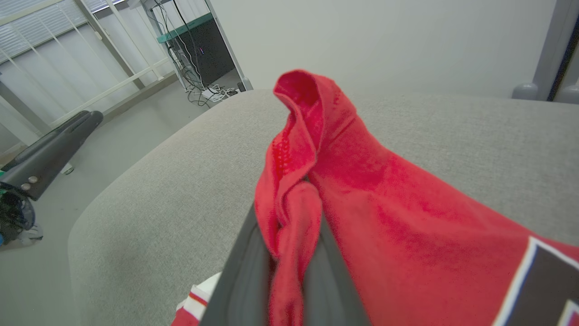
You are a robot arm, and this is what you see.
Q: camera distance: point [149, 186] less than point [367, 86]? Write 1 for yes and 0 for no.
A: 1
Q: camera distance: point [515, 118] less than point [512, 215]? Write 1 for yes and 0 for no.
A: 0
Q: camera distance: point [280, 233] less than point [457, 86]? Write 1 for yes and 0 for no.
A: 1
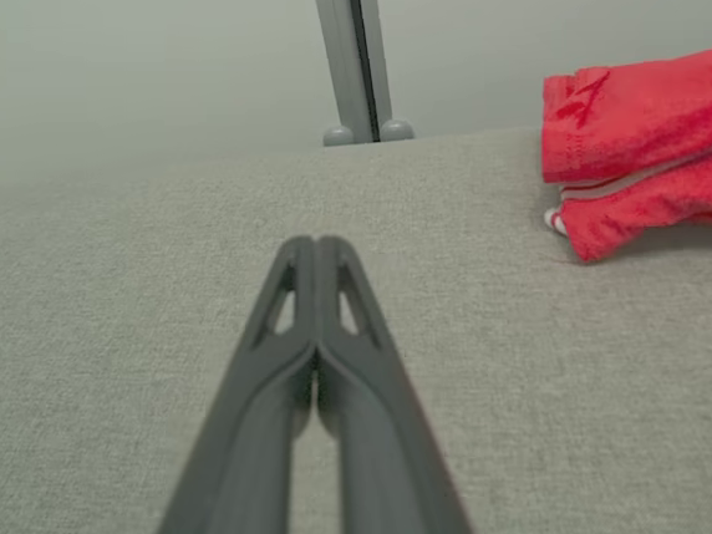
Q: camera distance: point [283, 141] less than point [578, 351]? Write 1 for yes and 0 for no.
A: 0
Q: camera distance: point [420, 337] less than point [583, 416]? Write 1 for yes and 0 for no.
A: 0
Q: camera distance: point [140, 215] less than point [192, 315]? Write 1 for yes and 0 for no.
A: 0
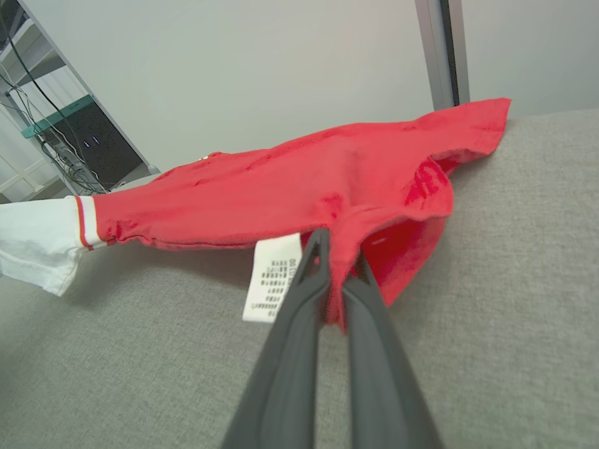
Q: camera distance: point [394, 52] less than point [412, 166]? Write 1 for yes and 0 for no.
A: 0
Q: camera distance: point [60, 120] less than point [195, 87]? Write 1 for yes and 0 for no.
A: 0
Q: camera distance: point [385, 333] less than point [60, 433]? Write 1 for yes and 0 for no.
A: 1
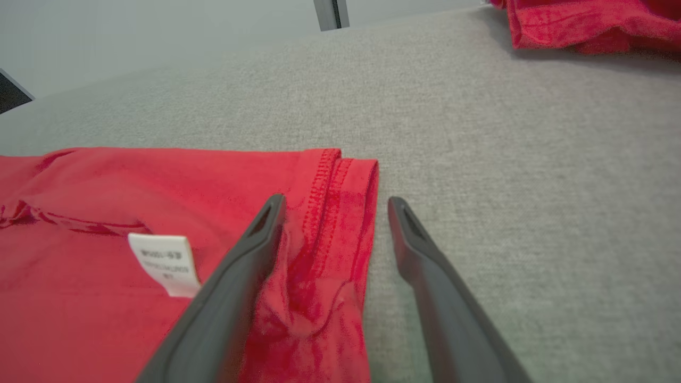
Q: camera distance: point [453, 40] less than point [365, 172]? Write 1 for yes and 0 for no.
A: 0
Q: camera distance: point [333, 172] less than point [426, 238]? Write 1 for yes and 0 for no.
A: 0
Q: camera distance: point [77, 365] less than point [447, 346]? Write 1 for yes and 0 for no.
A: 0
